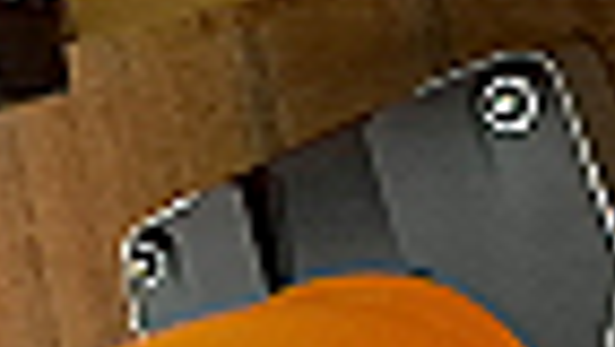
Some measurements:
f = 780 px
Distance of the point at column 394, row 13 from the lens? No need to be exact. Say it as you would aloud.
One thousand one hundred twenty-four millimetres
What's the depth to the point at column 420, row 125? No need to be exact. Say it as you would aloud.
Eight hundred eleven millimetres
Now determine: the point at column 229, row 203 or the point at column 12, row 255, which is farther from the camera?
The point at column 12, row 255
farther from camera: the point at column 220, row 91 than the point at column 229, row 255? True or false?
True
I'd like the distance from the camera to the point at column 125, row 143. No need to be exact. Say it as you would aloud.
One thousand four hundred forty-nine millimetres
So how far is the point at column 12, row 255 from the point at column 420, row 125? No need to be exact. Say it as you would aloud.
One thousand one hundred eight millimetres
